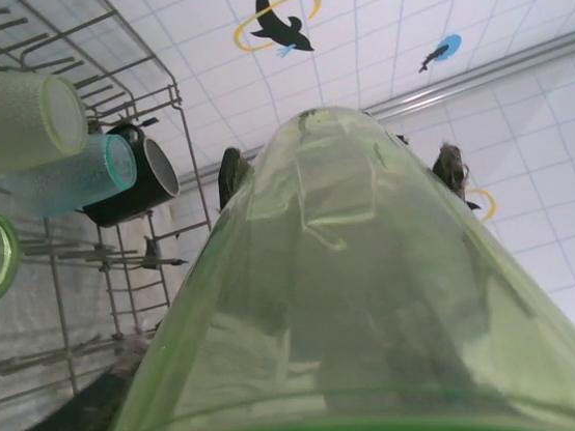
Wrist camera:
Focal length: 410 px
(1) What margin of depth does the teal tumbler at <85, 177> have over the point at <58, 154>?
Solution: 8.1 centimeters
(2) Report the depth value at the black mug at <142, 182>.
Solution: 44.5 centimeters
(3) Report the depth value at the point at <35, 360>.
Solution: 38.1 centimeters
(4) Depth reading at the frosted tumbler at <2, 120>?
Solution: 25.1 centimeters
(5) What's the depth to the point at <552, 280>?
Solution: 76.0 centimeters
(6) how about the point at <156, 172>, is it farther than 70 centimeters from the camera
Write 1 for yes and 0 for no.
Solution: 0
